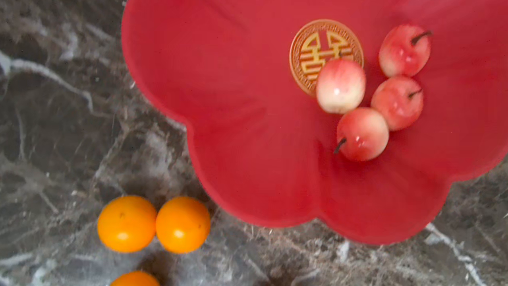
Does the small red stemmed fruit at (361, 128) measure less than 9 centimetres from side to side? Yes
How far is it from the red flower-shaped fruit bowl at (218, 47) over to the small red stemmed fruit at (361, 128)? 11.3 centimetres
